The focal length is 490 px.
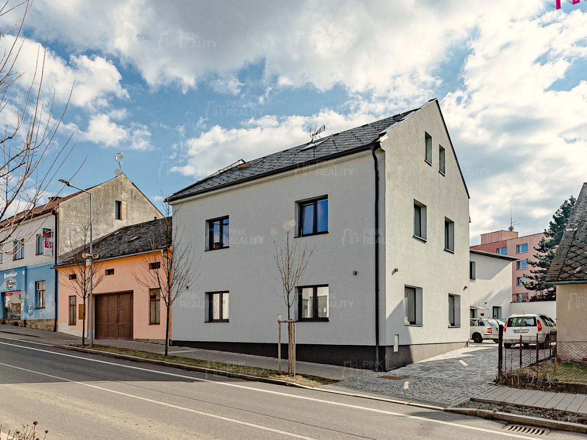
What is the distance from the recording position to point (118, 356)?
17.5 meters

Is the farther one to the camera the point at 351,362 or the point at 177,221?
the point at 177,221

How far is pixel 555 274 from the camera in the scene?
689 inches

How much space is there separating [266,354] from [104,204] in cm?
1794

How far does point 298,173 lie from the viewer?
59.6ft

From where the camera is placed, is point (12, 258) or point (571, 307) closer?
point (571, 307)

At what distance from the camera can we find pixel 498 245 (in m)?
67.5

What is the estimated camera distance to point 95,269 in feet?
82.1

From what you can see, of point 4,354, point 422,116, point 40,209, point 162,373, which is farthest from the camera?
point 422,116

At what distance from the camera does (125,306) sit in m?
24.3

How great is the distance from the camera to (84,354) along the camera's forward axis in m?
18.5

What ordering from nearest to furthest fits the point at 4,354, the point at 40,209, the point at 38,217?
the point at 40,209 → the point at 38,217 → the point at 4,354

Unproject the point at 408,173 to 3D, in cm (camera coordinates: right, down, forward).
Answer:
(429, -174, 1848)

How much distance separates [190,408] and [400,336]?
8964 mm

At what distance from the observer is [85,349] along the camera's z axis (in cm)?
1925

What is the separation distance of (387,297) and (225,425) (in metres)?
8.79

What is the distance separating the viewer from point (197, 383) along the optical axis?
12.5 metres

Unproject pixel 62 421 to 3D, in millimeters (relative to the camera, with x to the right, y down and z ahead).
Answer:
(-3797, 3311, 7869)

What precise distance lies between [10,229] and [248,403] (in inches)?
264

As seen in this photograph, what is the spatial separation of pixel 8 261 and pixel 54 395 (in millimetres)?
27340

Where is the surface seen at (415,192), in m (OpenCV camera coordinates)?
(4.68, -1.07, 19.01)

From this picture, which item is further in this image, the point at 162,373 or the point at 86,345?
the point at 86,345

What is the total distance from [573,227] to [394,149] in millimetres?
8301
